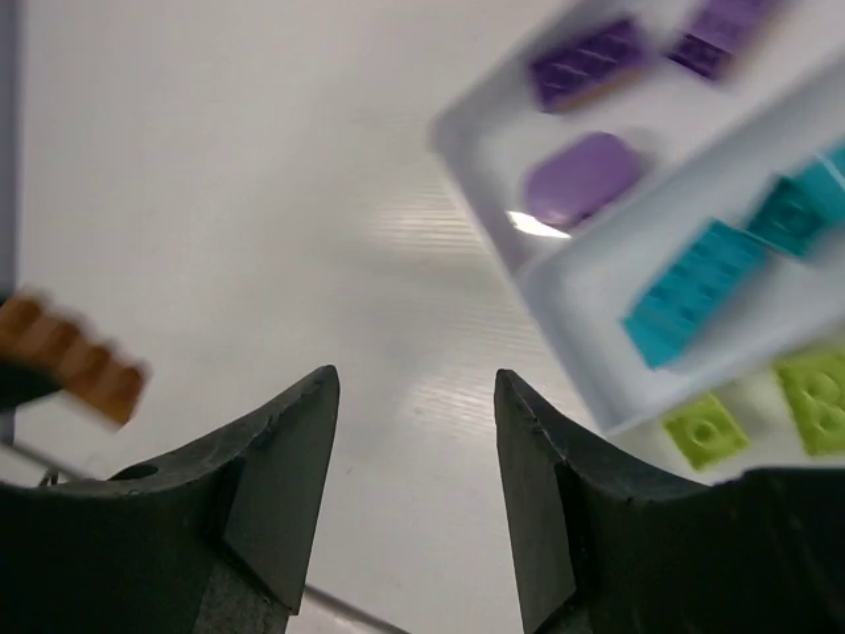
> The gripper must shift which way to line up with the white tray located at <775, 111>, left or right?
I'm going with right.
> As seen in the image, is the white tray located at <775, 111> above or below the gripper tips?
In the image, the white tray located at <775, 111> is above the gripper tips.
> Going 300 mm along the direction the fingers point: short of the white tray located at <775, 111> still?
no
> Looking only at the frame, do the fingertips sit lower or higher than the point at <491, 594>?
In the frame, the fingertips appear higher than the point at <491, 594>.
